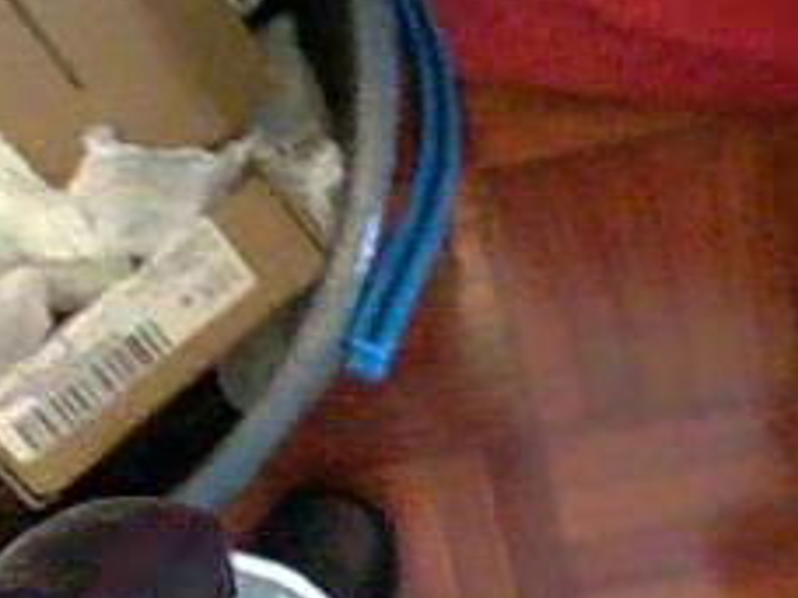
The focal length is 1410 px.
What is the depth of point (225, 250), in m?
0.436
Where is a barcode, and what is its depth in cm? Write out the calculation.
Location: (124, 354)
Edges: (23, 439), (160, 325)
Apparent size = sqrt((160 - 23)^2 + (439 - 325)^2) = 178 px
Real size ≈ 5.6 cm
Depth = focal length * real size / apparent size = 1410 * 5.6 / 178 = 44.4 cm
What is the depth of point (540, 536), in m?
0.636
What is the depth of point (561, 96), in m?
0.606
